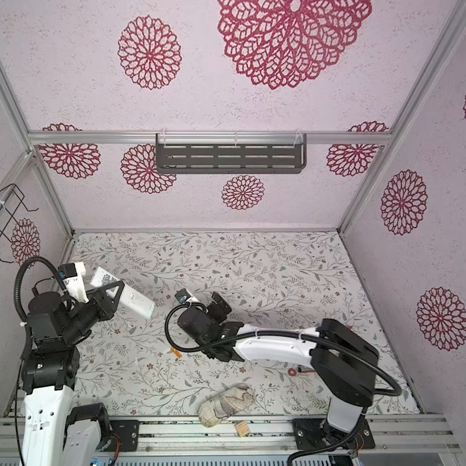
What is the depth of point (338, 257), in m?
1.147
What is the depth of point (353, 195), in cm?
114.5
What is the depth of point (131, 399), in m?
0.812
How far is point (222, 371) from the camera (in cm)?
86.2
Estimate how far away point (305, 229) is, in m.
1.270
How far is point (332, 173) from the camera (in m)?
1.077
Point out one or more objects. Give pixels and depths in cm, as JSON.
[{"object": "crumpled patterned cloth", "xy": [228, 402], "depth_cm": 77.6}]
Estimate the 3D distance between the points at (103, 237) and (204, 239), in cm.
42.4
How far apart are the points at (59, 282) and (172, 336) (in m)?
0.450
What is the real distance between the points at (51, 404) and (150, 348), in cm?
45.7
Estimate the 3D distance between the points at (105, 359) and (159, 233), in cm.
55.3
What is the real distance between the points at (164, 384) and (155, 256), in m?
0.494
